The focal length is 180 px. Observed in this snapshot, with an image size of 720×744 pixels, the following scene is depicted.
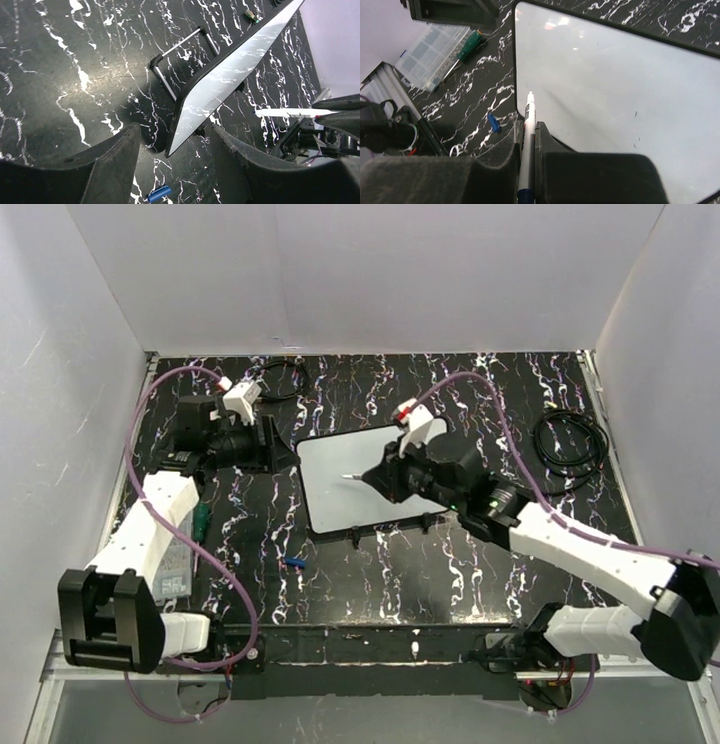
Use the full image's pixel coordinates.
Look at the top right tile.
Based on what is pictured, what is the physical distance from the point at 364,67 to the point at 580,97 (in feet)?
2.187

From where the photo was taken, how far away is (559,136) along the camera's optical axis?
1.037 feet

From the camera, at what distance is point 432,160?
3.3 cm

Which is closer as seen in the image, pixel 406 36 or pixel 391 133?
pixel 391 133

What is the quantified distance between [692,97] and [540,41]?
6.83 inches

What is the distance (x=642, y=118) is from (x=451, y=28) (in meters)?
0.497

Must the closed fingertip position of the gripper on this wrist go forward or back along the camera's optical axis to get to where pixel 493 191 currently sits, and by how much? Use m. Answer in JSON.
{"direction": "back", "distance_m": 0.098}

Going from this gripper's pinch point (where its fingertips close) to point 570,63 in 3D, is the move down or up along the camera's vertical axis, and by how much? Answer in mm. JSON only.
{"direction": "up", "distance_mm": 68}

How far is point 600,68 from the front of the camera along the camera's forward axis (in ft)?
0.674

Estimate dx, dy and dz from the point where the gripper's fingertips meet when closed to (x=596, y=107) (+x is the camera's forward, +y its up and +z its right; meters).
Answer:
(0.087, 0.013, 0.081)

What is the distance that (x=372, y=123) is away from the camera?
33.7cm

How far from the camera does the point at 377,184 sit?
0.099ft

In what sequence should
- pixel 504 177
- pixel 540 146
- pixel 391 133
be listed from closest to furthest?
pixel 504 177 → pixel 540 146 → pixel 391 133

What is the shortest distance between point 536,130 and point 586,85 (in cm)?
13.1

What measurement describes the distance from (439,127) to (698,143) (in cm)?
47.7

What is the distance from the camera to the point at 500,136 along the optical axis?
0.385 meters

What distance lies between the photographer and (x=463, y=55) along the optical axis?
47.3 cm

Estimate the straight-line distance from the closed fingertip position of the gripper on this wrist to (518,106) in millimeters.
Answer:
201

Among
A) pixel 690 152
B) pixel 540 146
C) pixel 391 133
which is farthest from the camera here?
pixel 391 133

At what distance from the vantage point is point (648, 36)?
161 millimetres

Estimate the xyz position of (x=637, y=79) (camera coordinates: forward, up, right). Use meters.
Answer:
(0.187, 0.025, 0.100)

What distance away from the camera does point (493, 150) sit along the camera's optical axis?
85 mm

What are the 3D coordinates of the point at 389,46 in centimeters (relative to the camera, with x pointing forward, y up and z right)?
(55.8, 17.6, -46.1)

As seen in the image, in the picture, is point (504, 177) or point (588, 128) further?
point (588, 128)

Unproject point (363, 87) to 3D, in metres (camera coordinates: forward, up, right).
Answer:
(0.580, 0.054, -0.563)

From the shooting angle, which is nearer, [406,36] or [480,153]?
[480,153]

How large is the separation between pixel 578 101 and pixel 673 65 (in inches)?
4.50
